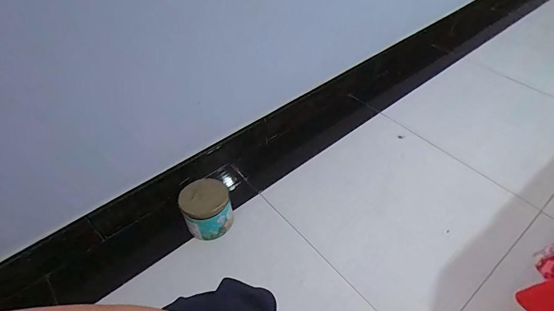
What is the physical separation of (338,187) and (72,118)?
0.75m

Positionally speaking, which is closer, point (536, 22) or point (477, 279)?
point (477, 279)

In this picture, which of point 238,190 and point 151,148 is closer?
point 151,148

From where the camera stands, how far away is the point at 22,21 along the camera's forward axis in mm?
307

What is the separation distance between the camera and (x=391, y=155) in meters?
1.17

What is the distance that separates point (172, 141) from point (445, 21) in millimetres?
1362

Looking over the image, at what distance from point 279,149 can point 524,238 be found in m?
0.77

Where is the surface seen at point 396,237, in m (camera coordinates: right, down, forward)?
(0.338, 0.231, 0.955)

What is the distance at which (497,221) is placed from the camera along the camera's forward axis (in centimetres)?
96.4

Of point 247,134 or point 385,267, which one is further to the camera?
point 247,134

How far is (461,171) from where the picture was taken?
1115 millimetres

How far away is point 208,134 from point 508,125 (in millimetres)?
1113

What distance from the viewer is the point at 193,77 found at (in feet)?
2.64

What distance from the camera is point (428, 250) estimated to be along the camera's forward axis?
92.4 cm

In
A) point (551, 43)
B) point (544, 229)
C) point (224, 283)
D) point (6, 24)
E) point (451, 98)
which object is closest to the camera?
point (6, 24)

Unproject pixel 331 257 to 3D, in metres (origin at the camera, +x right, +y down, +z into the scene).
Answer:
(0.146, 0.276, 0.915)

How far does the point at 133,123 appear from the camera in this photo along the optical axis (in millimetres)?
757

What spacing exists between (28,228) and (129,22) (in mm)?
592

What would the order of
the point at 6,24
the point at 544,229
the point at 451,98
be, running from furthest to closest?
the point at 451,98 → the point at 544,229 → the point at 6,24

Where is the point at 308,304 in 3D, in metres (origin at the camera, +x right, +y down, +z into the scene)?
(0.077, 0.369, 0.837)

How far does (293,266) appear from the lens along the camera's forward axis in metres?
0.90

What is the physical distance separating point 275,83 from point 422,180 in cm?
56.5

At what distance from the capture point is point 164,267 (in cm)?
90.1
